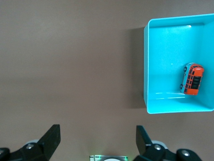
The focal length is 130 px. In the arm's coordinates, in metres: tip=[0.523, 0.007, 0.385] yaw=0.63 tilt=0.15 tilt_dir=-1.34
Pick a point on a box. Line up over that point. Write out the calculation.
Box: pixel (146, 67)
Where the gripper would land: (109, 72)
Error right in the image ≈ 0.135 m
Error up in the image ≈ 0.029 m
Image right, in the arm's axes = (cos(yaw), sin(yaw)) = (cos(0.63), sin(0.63)) = (0.808, 0.589)
Image up, in the arm's axes = (-sin(yaw), cos(yaw)) = (-0.589, 0.808)
Move = error right * image right + error up * image up = 0.135 * (0.808, 0.589) + 0.029 * (-0.589, 0.808) = (0.092, 0.103) m
New position = tip + move = (0.523, 0.007) + (0.092, 0.103) = (0.615, 0.110) m
Length of the move = sqrt(0.092^2 + 0.103^2) = 0.138 m
Lined up before moving (within 0.02 m)? 0.138 >= 0.02, so no
